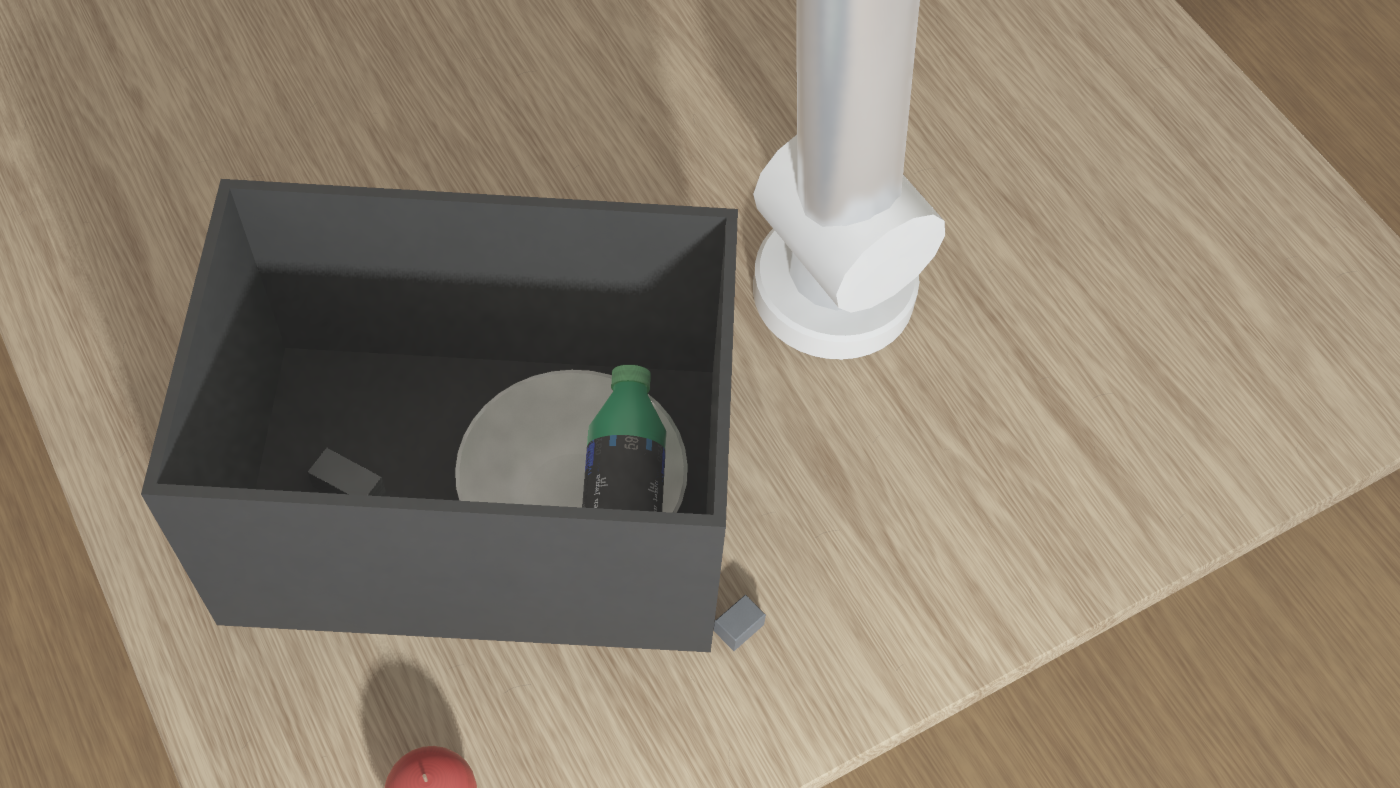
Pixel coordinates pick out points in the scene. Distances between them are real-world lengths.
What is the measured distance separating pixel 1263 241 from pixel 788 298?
45.4 centimetres

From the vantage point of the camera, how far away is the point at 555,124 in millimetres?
1476

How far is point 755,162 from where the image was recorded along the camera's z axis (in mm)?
1463

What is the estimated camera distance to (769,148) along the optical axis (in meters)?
1.472

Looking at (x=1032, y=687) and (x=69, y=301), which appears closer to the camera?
(x=69, y=301)

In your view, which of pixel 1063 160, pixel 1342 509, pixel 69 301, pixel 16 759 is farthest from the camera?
pixel 1342 509

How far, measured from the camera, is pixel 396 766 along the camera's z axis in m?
1.108

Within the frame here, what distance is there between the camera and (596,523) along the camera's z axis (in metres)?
1.028

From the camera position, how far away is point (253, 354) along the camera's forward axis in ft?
4.061

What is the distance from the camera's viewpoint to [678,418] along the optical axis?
1.315 m

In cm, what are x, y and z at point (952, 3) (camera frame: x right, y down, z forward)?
(25.3, -39.1, 157.7)

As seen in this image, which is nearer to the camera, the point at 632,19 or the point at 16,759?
the point at 632,19

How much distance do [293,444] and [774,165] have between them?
1.489 ft

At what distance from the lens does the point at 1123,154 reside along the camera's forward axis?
58.46 inches

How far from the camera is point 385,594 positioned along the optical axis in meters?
1.143

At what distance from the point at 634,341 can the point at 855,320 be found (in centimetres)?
19.0

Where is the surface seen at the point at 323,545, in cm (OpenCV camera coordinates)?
(-25.7, 10.4, 107.5)

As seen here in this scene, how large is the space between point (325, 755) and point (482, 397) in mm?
321

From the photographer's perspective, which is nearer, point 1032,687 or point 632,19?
point 632,19

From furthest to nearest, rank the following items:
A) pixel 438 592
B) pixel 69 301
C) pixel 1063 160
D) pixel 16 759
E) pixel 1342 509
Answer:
pixel 1342 509 > pixel 16 759 > pixel 1063 160 > pixel 69 301 > pixel 438 592

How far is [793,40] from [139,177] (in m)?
0.629

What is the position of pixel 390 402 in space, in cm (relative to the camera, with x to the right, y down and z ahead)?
(-25.8, 0.7, 131.2)

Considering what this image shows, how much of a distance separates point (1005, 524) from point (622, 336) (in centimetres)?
34.8
